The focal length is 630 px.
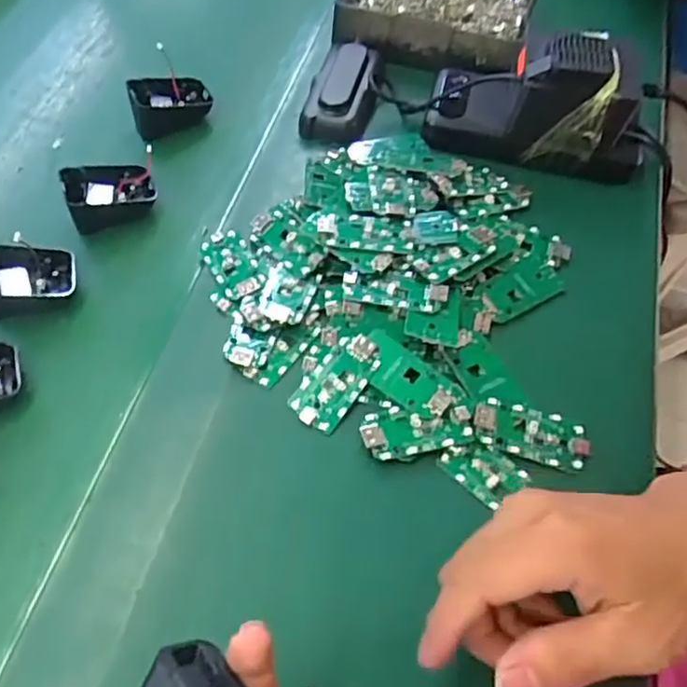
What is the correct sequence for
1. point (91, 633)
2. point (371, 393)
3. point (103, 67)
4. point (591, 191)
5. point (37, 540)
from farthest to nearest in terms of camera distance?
point (103, 67) > point (591, 191) > point (371, 393) > point (37, 540) > point (91, 633)

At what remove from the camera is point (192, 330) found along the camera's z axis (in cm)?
40.8

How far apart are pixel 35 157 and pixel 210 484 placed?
1.103 feet

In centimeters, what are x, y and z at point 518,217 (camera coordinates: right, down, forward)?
(12.1, -9.2, 48.6)

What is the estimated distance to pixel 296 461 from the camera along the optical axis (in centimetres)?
37.7

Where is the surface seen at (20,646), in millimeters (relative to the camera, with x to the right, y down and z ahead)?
(-162, 152, 299)

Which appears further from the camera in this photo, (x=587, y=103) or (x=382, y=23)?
(x=382, y=23)

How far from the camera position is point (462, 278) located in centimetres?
43.5

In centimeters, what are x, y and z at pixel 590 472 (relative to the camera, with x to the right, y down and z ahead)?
(13.4, 7.2, 39.7)

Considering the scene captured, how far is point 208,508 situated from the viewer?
0.353 meters

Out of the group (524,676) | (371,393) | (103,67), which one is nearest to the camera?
(524,676)

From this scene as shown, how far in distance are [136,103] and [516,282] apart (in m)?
0.323

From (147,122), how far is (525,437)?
368 mm

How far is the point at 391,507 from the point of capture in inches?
14.55

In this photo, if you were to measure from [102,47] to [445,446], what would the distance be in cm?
49.3

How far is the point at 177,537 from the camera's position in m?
0.343

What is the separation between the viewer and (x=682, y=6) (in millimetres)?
680

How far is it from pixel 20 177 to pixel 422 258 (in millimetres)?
335

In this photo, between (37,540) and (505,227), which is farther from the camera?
(505,227)

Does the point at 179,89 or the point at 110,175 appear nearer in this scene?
the point at 110,175

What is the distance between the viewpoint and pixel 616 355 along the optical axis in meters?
0.437

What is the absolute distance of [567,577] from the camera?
0.277 metres

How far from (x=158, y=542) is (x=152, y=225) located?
0.816ft
